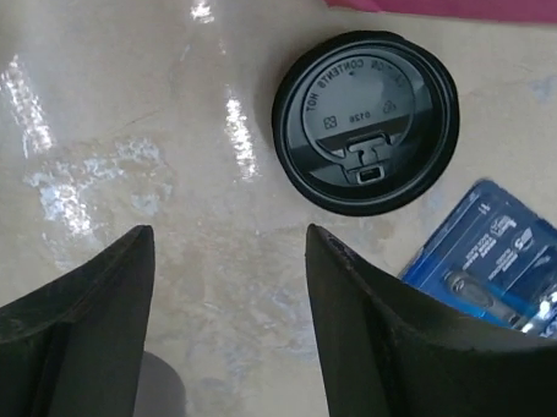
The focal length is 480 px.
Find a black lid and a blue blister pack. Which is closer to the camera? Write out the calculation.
Black lid: at (366, 115), depth ≈ 25.1 cm
Blue blister pack: at (497, 262), depth ≈ 32.4 cm
Comparison: 25.1 < 32.4
Closer: black lid
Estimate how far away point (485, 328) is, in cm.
7.0
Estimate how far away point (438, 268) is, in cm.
31.9
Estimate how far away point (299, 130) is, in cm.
25.4
